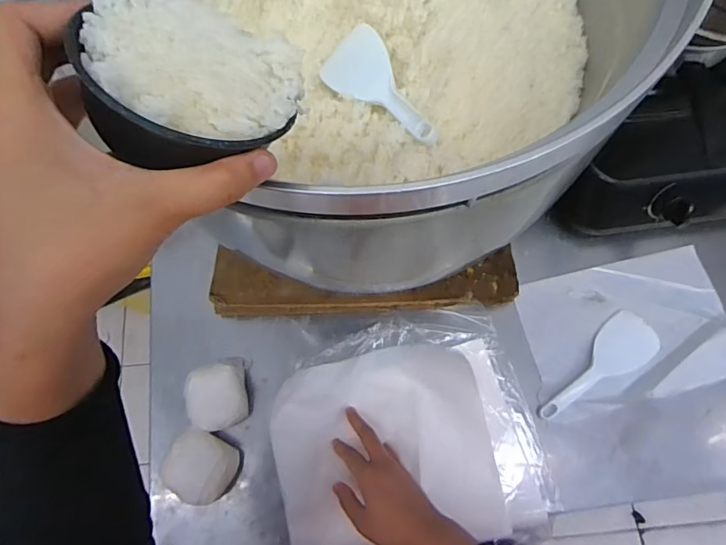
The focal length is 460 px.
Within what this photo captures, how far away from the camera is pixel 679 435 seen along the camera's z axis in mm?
571

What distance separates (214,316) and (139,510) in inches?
14.58

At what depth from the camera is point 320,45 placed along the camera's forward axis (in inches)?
19.52

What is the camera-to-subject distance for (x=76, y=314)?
0.574 feet

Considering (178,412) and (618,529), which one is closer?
(178,412)

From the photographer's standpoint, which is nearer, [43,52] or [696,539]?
[43,52]

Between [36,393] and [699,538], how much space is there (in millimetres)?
1695

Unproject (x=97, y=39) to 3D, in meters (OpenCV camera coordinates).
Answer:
(-0.106, -0.092, 0.182)

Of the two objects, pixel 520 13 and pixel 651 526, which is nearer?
pixel 520 13

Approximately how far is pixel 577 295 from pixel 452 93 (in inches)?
15.07

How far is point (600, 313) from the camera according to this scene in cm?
62.9

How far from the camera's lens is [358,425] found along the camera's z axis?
547 millimetres

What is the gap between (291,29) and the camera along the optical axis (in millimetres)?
482

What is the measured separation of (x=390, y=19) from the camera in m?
0.45

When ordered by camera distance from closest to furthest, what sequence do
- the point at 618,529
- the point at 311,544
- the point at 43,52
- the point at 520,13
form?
the point at 43,52 < the point at 520,13 < the point at 311,544 < the point at 618,529

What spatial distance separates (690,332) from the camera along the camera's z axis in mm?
606

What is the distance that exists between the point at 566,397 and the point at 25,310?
1.925 feet

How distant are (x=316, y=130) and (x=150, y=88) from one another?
264 mm

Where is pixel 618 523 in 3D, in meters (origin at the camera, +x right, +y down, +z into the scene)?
(0.715, 0.702, 1.283)

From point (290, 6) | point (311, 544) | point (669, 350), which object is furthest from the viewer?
point (669, 350)

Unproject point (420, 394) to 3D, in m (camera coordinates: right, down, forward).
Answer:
(0.074, 0.156, 0.589)

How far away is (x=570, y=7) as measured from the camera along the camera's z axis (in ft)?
1.43

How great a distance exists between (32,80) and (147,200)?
55 millimetres
